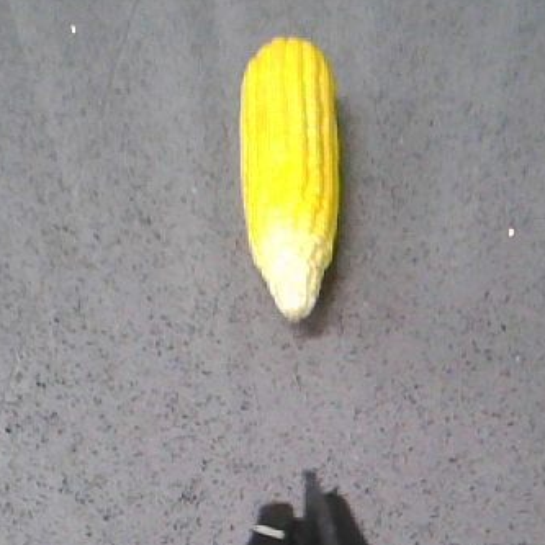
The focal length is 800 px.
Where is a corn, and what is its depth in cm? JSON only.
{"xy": [288, 121], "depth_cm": 39.0}
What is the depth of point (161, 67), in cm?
50.5
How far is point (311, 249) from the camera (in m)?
0.350
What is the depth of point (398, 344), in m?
0.358
